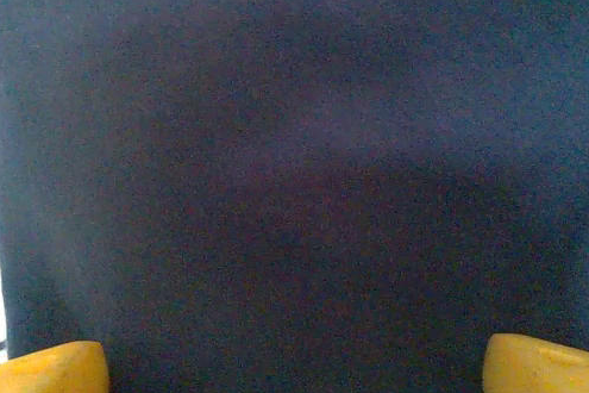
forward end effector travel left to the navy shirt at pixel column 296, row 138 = 33 mm
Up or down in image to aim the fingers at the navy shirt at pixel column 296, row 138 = up
